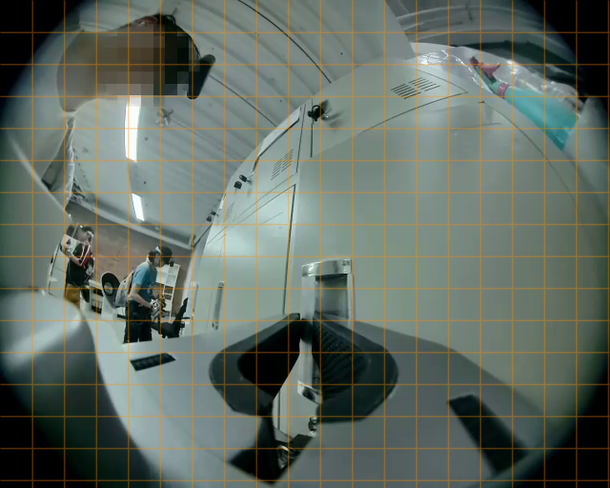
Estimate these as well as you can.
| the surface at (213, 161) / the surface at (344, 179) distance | 7.3 feet |
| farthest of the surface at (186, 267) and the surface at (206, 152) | the surface at (186, 267) |
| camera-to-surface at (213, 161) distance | 5.3 feet |
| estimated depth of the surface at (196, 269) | 10.7 feet |
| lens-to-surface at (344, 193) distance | 0.4 feet |
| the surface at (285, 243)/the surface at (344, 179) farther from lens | the surface at (285, 243) |
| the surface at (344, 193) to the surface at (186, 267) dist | 16.5 feet |
